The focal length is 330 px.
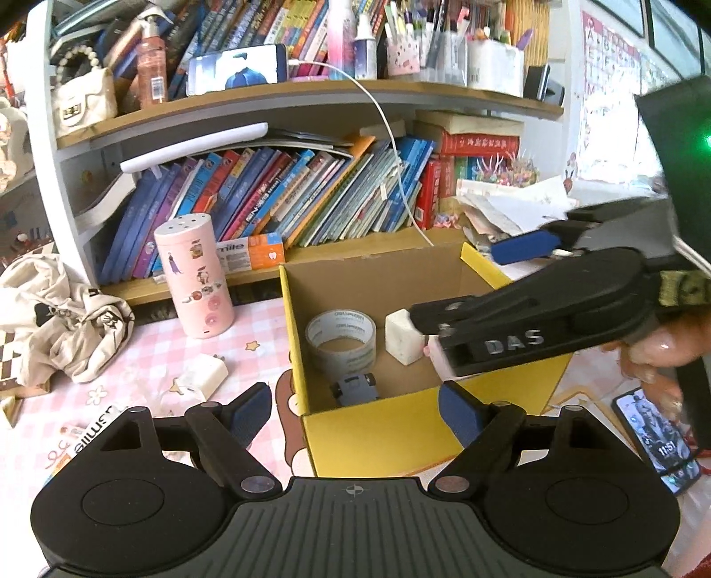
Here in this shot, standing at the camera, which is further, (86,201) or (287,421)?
(86,201)

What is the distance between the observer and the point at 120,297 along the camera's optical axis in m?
0.461

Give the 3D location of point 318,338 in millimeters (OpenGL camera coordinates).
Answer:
(-48, -39, -416)

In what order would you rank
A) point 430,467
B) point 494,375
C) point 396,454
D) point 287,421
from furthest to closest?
point 287,421 → point 430,467 → point 396,454 → point 494,375

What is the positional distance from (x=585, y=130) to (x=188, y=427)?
1.354m

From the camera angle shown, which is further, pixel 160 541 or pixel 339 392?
pixel 339 392

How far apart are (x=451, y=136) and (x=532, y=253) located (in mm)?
478

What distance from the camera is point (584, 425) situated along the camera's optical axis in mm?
75

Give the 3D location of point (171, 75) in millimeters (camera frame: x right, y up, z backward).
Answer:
(-288, 360, -362)

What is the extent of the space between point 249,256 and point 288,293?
0.223 m

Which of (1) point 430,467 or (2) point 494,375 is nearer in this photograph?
(2) point 494,375

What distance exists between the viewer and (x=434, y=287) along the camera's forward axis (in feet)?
1.416

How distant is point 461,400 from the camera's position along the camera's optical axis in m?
0.116

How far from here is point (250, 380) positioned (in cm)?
37.9

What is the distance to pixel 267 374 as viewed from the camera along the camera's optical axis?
15.31 inches

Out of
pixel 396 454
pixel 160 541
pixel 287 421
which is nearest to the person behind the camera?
pixel 160 541

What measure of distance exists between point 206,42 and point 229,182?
0.821 ft

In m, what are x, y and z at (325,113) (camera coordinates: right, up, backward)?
(-0.061, 0.366, -0.549)

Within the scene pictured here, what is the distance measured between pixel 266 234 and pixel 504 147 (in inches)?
20.54

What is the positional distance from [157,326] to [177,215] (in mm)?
187

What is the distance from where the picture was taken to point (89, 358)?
375mm

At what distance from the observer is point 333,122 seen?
0.561m

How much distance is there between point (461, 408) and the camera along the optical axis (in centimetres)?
11.3
